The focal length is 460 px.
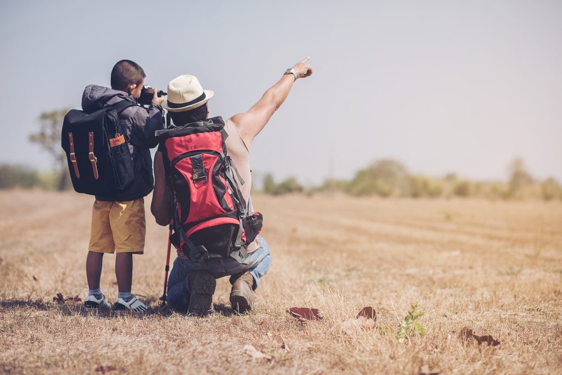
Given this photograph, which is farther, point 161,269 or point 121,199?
point 161,269

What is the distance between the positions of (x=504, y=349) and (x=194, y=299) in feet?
8.11

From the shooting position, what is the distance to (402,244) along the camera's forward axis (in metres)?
10.9

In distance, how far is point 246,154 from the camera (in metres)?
4.05

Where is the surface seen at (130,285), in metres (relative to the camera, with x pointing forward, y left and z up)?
(4.45, 1.44, -0.94)

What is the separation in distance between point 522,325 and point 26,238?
11.2 metres

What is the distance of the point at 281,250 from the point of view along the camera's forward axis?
31.3 ft

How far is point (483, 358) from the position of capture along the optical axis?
3.00m

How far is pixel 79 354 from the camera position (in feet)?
9.75

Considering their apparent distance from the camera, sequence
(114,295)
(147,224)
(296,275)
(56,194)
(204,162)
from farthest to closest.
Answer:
(56,194), (147,224), (296,275), (114,295), (204,162)

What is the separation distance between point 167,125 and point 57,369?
2.17 meters

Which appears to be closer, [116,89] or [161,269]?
[116,89]

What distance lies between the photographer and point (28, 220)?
54.7ft

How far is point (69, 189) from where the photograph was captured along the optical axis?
62.8 metres

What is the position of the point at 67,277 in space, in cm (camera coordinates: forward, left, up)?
(623, 286, -121)

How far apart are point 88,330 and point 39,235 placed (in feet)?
32.2

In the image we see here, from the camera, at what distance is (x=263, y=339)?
3.34 metres

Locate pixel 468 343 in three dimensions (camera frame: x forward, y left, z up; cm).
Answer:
(328, -133, -110)

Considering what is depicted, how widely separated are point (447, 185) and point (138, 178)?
5253cm

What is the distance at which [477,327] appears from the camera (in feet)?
12.9

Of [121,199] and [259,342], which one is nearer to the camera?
[259,342]

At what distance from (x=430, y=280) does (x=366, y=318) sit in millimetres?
3197

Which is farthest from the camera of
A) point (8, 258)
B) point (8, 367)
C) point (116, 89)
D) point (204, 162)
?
point (8, 258)
